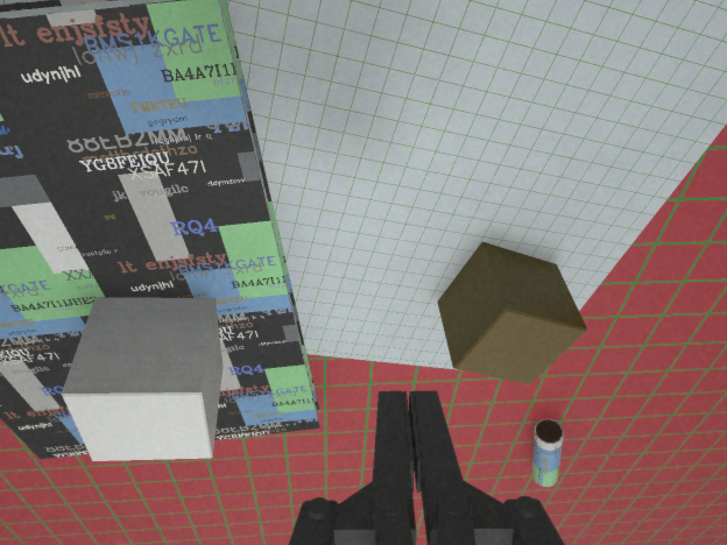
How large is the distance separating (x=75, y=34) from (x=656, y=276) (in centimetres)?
27.3

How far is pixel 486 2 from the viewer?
18.6cm

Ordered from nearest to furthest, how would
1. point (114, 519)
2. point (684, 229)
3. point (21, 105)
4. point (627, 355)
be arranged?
point (21, 105) → point (684, 229) → point (627, 355) → point (114, 519)

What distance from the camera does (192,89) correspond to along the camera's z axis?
18.4 centimetres

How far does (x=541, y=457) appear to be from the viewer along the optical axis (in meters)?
0.38

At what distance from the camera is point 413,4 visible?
184mm

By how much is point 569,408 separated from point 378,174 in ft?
0.76

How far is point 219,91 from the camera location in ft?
0.61

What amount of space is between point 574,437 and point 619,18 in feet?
0.97

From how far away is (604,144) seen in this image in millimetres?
229

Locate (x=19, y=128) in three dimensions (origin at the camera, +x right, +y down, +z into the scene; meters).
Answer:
(-0.115, -0.048, 0.188)

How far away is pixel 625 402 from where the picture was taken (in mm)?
372

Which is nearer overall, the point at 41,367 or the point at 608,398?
the point at 41,367

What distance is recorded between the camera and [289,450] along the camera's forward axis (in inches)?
14.91

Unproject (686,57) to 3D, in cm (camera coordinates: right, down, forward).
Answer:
(11.7, -7.8, 20.5)

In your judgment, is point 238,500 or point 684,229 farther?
point 238,500

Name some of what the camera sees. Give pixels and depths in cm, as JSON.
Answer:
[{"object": "battery", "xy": [546, 452], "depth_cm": 37.4}, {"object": "block", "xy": [147, 379], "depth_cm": 21.8}, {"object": "book", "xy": [132, 203], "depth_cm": 21.3}]

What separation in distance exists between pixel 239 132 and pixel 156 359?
96 mm
